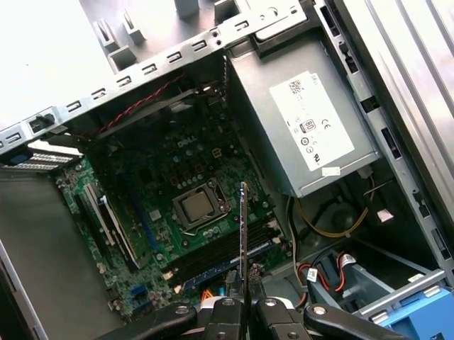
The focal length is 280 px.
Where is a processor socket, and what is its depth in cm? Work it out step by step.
Pixel: (202, 205)
Edges: (178, 218), (223, 194)
Apparent span = √((223 − 178)² + (218 − 194)²) = 51 px
True span ≈ 6.7 cm
Depth = focal length × true span ÷ apparent span = 280 × 6.7 ÷ 51 = 36.8 cm
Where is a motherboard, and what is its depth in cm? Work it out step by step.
Pixel: (153, 203)
Edges: (89, 246), (257, 174)
Apparent span = √((257 − 89)² + (246 − 174)²) = 183 px
True span ≈ 24.3 cm
Depth = focal length × true span ÷ apparent span = 280 × 24.3 ÷ 183 = 37.2 cm
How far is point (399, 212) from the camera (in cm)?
23.6
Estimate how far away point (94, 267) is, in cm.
36.8
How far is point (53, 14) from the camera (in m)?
0.39
